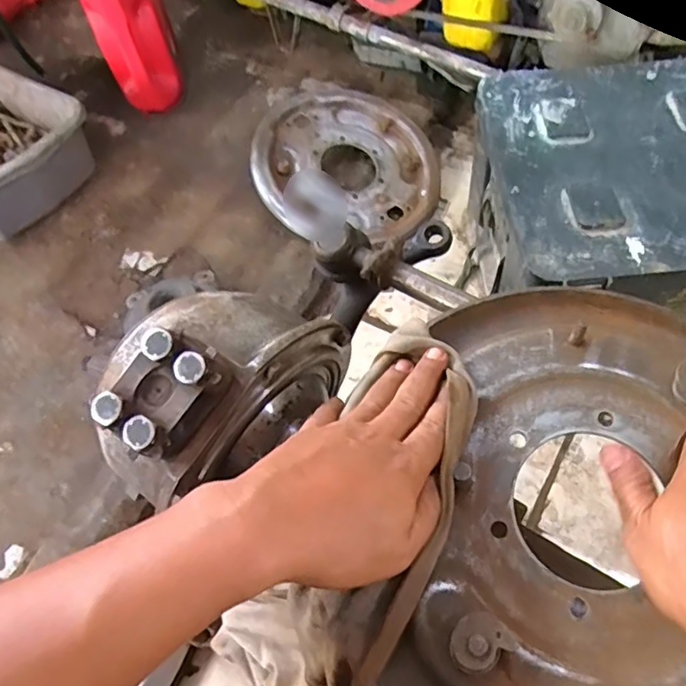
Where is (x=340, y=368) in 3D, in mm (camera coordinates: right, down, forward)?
(1, 21, 463)

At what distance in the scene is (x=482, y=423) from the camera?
34.4cm

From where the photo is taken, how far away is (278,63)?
111.7cm

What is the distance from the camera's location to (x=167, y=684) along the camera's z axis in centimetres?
59.2

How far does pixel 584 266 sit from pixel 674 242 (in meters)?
0.10

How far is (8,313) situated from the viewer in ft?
2.94

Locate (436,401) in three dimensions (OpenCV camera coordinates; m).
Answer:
(0.057, 0.035, 0.338)

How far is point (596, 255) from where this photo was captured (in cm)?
59.4

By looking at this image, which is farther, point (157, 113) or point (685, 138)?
point (157, 113)

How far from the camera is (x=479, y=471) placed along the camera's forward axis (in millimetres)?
330

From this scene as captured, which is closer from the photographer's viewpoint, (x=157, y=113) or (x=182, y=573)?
(x=182, y=573)

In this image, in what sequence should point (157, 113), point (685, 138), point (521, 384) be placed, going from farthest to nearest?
1. point (157, 113)
2. point (685, 138)
3. point (521, 384)

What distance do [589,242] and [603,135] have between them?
0.572ft

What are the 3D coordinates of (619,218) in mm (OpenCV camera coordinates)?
(308, -138, 615)

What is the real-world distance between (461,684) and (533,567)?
0.07m

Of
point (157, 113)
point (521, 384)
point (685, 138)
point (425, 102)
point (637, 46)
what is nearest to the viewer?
point (521, 384)

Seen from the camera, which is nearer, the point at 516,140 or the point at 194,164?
the point at 516,140

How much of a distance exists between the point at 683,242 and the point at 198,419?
1.751ft

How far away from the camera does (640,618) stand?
28.0 cm

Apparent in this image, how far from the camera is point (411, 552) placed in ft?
0.90

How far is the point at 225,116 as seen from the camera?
1.06 metres

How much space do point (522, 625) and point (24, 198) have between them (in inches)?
36.47

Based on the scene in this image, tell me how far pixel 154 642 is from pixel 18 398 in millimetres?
669
